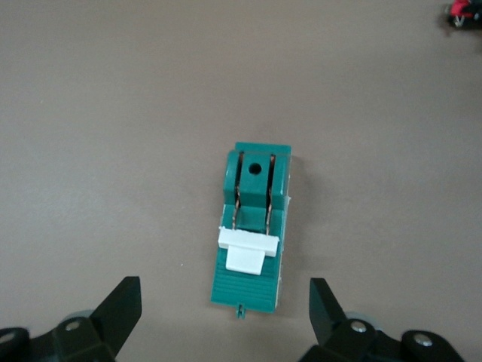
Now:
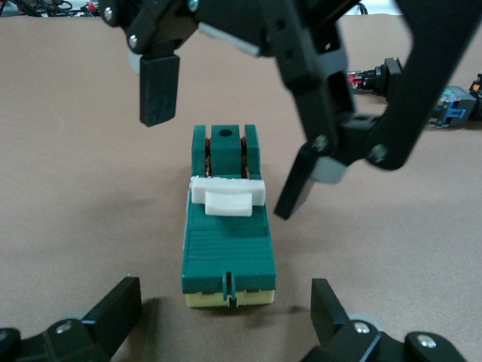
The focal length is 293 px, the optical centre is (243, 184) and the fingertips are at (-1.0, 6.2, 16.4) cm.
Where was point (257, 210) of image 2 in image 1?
[270, 258]
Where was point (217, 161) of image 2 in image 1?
[245, 199]
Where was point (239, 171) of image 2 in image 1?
[265, 206]
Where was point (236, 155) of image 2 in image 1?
[261, 199]
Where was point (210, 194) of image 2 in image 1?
[232, 248]
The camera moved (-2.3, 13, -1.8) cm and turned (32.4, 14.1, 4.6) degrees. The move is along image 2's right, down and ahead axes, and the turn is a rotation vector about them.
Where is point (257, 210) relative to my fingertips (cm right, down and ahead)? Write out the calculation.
In image 1: (270, 258)
Lens distortion: small
Corrected for the turn = (270, 258) rotated by (-32.4, -14.1, -4.6) degrees = (208, 495)
Shift in y = 495 - 210 = 285 px
Pixels from centre = 495 - 184 = 311 px
Depth = (focal length * move down - pixels from centre * move ahead) / shift = (293 * 13 - 311 * (-1.8)) / 285 = (3809 - (-559.8)) / 285 = 4368.8 / 285 = 15.3 cm
Right of the camera = (x - centre x) * depth / focal length = (257 - 243) * 15.3 / 293 = 0.7 cm
Down from the camera = (y - centre y) * depth / focal length = (210 - 184) * 15.3 / 293 = 1.4 cm
Offset = (right, down, depth) - fingertips = (0.7, 1.4, 15.3) - (-1.0, 6.2, 16.4) = (1.7, -4.8, -1.1) cm
If I closed now, would that point be between the fingertips? no
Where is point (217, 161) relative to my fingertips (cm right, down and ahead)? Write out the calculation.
In image 1: (245, 199)
Lens distortion: small
Corrected for the turn = (245, 199) rotated by (-32.4, -14.1, -4.6) degrees = (171, 400)
Shift in y = 400 - 161 = 239 px
Pixels from centre = 400 - 184 = 216 px
Depth = (focal length * move down - pixels from centre * move ahead) / shift = (293 * 13 - 216 * (-1.8)) / 239 = (3809 - (-388.8)) / 239 = 4197.8 / 239 = 17.6 cm
Right of the camera = (x - centre x) * depth / focal length = (217 - 243) * 17.6 / 293 = -1.6 cm
Down from the camera = (y - centre y) * depth / focal length = (161 - 184) * 17.6 / 293 = -1.4 cm
Offset = (right, down, depth) - fingertips = (-1.6, -1.4, 17.6) - (-1.0, 6.2, 16.4) = (-0.6, -7.6, 1.2) cm
If I closed now, would that point be between the fingertips? no
